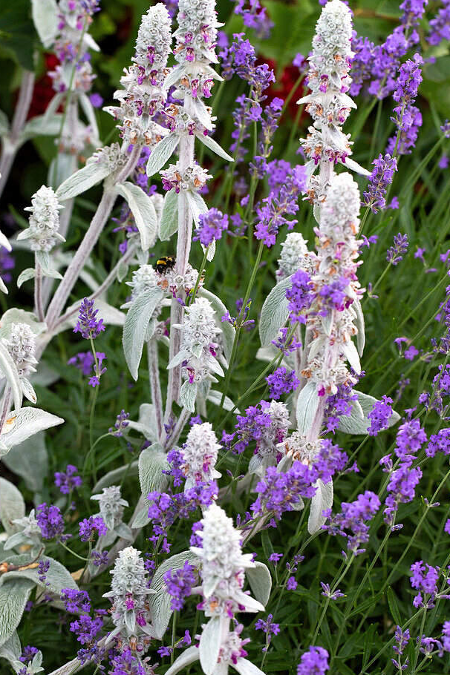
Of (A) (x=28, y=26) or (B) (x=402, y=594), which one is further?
(A) (x=28, y=26)

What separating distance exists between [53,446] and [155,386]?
0.68 m

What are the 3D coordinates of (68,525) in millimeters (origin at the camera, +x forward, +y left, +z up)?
(2049, 398, -479)

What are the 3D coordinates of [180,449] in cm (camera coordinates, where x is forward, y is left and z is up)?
(148, 8, -21)

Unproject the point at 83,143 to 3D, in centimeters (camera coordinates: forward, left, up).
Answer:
(255, 45, 62)

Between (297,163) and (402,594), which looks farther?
(297,163)

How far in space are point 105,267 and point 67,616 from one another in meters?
1.71

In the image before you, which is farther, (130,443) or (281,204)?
(130,443)

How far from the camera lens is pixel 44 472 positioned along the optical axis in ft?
7.59

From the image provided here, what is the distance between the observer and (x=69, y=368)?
2450 mm

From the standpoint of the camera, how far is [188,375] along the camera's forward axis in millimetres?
1601

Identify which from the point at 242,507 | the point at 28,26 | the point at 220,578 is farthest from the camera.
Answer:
the point at 28,26

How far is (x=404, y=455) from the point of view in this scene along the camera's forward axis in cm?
137

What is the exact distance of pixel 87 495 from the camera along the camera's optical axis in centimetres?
197

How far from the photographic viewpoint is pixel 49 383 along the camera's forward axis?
2533mm

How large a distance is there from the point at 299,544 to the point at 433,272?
2.87 feet

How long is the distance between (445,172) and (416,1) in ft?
4.76

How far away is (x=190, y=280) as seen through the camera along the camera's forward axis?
5.43 feet

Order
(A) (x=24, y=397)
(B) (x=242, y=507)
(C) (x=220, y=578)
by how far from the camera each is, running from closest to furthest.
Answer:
1. (C) (x=220, y=578)
2. (B) (x=242, y=507)
3. (A) (x=24, y=397)

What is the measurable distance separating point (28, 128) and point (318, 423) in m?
1.66

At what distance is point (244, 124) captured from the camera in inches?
80.0

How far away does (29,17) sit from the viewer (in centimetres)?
275

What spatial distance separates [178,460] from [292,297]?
15.5 inches
